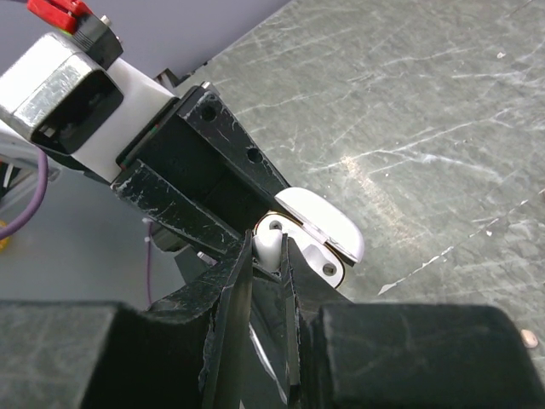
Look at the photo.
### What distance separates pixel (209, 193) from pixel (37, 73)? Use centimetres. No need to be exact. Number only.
10

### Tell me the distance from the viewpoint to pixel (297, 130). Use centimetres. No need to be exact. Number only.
53

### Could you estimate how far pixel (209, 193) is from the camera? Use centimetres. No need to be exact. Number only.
21

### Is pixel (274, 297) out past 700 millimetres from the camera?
no

